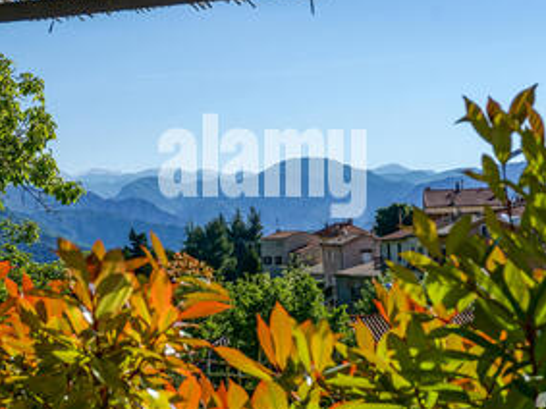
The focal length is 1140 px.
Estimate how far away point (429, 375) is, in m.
1.456
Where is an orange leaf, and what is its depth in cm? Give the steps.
Position in the image: (282, 334)
Edge pixels: (278, 303), (284, 367)
Size in pixels = sqrt((284 - 278)**2 + (367 - 303)**2) = 64 px
Actual size ~ 8.2 cm
Depth = focal length * actual size / size in pixels = 1140 * 8.2 / 64 = 146.1 cm
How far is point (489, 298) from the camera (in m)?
1.451
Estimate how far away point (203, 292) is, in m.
1.467
